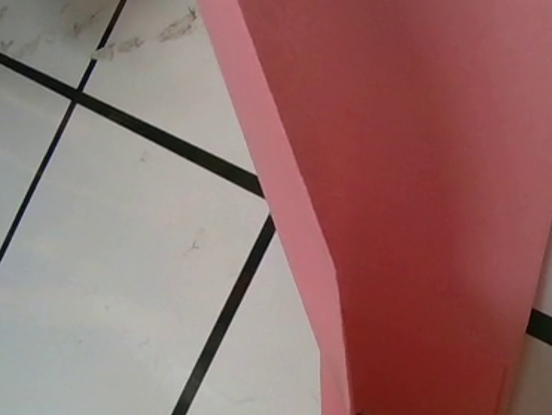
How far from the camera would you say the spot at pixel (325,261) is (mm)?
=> Approx. 111 mm.
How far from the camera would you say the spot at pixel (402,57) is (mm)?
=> Approx. 112 mm.
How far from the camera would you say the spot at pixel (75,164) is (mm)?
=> Approx. 186 mm.
